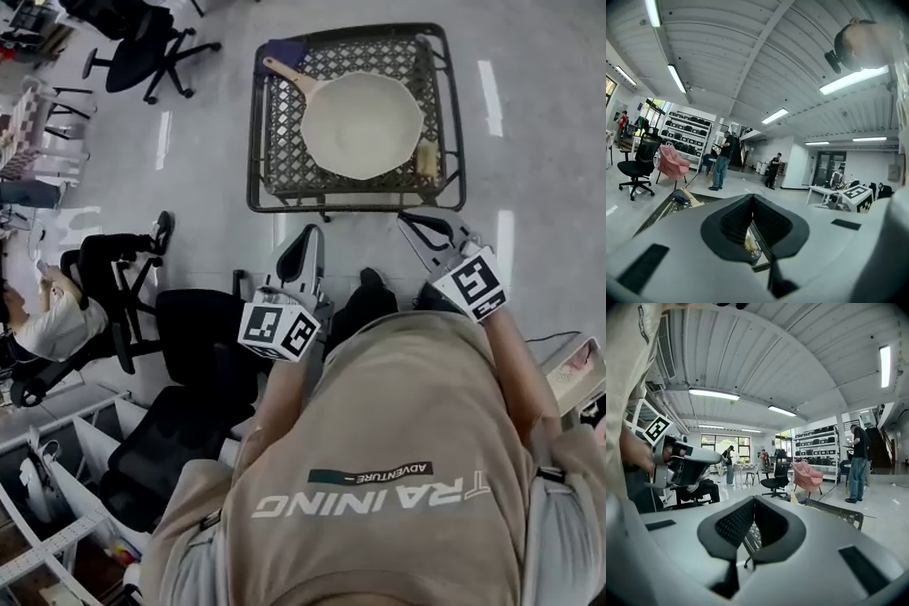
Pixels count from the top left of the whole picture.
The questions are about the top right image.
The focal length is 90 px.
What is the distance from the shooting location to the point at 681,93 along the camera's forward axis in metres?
2.484

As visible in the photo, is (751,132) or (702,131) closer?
(702,131)

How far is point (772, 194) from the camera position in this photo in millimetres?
3058

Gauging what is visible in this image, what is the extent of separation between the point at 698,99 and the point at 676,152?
2496 mm

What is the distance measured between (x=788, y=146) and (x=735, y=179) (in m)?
3.124

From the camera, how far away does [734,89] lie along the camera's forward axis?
2270mm

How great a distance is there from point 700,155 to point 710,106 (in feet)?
7.364

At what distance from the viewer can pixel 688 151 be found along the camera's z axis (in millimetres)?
2977

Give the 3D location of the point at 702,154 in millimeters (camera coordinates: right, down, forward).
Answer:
(-2192, 133, 3229)

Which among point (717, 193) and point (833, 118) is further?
point (833, 118)

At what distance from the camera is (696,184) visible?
6.827 ft

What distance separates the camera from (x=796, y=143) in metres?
4.530

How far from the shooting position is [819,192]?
5.949 ft

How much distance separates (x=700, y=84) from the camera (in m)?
2.111

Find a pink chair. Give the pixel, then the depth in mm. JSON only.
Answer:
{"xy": [673, 163], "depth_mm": 1348}

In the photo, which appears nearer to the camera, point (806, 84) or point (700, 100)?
point (806, 84)

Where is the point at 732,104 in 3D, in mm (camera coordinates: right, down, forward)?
(-844, -1651, 2841)

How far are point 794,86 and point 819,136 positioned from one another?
318.2cm
